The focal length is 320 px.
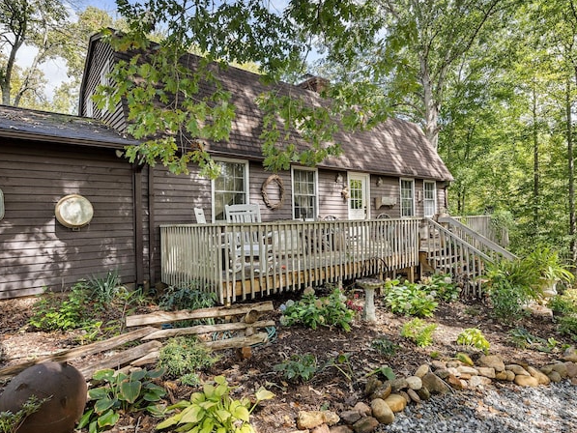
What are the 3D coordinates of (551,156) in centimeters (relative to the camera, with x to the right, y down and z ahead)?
(995, -228, 1246)

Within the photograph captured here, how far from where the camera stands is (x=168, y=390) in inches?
103

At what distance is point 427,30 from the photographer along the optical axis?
44.0 feet

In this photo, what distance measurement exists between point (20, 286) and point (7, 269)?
0.32 m

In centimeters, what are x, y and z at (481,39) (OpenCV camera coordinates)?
(779, -715, 1330)

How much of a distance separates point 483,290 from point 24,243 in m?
8.00

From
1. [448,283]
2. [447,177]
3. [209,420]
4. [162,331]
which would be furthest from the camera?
[447,177]

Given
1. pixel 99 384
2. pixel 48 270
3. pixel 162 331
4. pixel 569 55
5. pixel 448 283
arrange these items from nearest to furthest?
pixel 99 384 < pixel 162 331 < pixel 48 270 < pixel 448 283 < pixel 569 55

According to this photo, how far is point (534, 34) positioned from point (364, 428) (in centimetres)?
1367

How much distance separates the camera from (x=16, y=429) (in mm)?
1828

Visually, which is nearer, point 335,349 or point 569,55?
point 335,349

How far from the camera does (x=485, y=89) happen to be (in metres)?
14.5

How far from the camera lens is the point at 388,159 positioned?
10.6 m

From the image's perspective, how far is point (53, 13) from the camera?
1286 cm

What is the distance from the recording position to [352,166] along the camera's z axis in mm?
9164

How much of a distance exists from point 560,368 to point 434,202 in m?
9.47

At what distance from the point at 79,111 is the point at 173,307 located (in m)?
8.71

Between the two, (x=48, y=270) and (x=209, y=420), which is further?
(x=48, y=270)

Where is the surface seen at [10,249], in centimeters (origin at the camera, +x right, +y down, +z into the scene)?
(-424, 51, 484)

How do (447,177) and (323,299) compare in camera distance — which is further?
(447,177)

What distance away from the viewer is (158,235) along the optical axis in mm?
6091

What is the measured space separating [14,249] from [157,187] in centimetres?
237

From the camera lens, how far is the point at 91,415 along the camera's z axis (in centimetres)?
227
